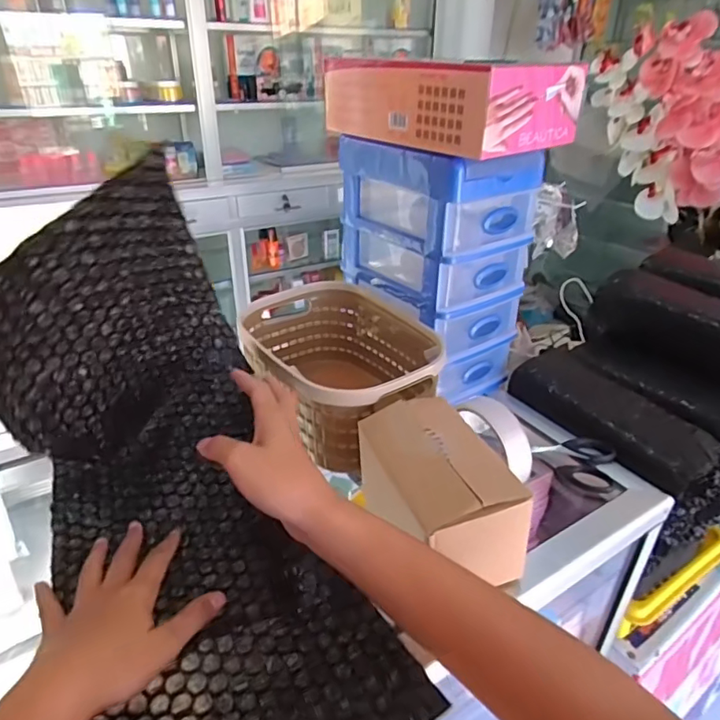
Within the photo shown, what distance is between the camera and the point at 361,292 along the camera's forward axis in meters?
0.607

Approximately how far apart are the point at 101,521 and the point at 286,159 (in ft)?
6.480

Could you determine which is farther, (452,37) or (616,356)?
(452,37)

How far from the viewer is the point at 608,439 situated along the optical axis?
53.8cm

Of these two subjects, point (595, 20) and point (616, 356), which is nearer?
point (616, 356)

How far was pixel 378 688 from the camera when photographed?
12.35 inches

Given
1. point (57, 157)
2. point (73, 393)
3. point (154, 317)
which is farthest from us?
point (57, 157)

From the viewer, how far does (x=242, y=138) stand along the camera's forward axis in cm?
209.1

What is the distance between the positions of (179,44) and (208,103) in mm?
237

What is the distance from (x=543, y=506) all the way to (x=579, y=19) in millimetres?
2504

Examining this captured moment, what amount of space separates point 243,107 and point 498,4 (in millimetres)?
1160

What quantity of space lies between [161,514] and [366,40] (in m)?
2.175

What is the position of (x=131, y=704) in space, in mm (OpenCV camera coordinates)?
(-137, 207, 322)

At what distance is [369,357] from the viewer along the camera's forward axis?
0.638 meters

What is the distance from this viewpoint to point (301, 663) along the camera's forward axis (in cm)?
34.1

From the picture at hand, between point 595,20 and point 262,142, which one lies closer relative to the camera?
point 262,142

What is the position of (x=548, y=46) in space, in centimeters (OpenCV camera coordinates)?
(83.5, -138.6, 237.2)

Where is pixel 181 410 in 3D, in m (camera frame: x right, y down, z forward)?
(-0.169, 0.048, 0.507)

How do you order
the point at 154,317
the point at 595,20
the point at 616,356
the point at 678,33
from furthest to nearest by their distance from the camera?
1. the point at 595,20
2. the point at 678,33
3. the point at 616,356
4. the point at 154,317

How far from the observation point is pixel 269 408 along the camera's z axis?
15.22 inches

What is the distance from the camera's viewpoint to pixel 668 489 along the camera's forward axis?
0.488m

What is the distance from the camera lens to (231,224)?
5.727 feet

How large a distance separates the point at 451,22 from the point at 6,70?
158.3cm
